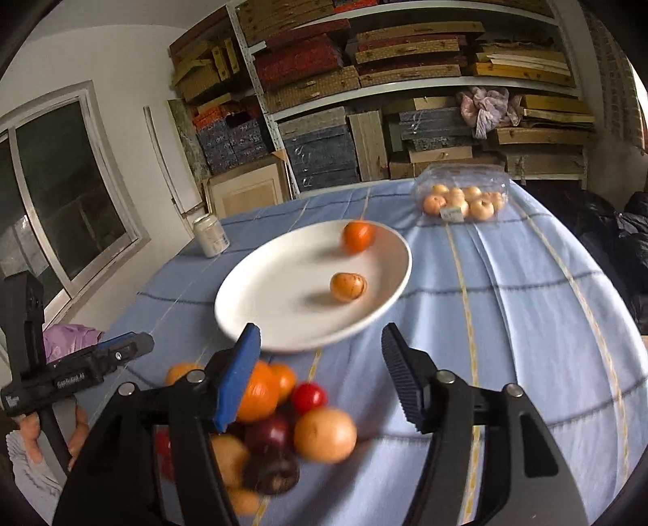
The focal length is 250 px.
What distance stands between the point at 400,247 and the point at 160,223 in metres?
1.498

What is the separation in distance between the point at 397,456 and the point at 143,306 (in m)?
0.519

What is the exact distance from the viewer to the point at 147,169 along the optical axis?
1171 millimetres

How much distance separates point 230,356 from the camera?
0.090m

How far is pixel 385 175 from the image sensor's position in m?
1.291

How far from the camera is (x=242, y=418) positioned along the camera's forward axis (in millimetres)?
147

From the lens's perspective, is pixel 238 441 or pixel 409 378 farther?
pixel 238 441

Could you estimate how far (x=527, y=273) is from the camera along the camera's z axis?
0.738ft

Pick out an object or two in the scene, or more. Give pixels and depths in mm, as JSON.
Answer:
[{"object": "blue checked tabletop", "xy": [527, 308], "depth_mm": 192}, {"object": "white plate", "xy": [283, 291], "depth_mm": 338}]

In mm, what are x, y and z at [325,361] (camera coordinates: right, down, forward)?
(5, 92, 231)

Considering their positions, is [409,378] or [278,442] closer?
[409,378]

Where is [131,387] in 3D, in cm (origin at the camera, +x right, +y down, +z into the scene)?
(-6.7, 4.3, 6.1)

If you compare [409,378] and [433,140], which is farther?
[433,140]

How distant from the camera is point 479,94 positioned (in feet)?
2.721

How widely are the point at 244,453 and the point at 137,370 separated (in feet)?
0.865

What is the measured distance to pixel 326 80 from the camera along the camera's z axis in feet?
3.311

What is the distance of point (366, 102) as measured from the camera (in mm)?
1151

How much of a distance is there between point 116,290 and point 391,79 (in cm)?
177.9
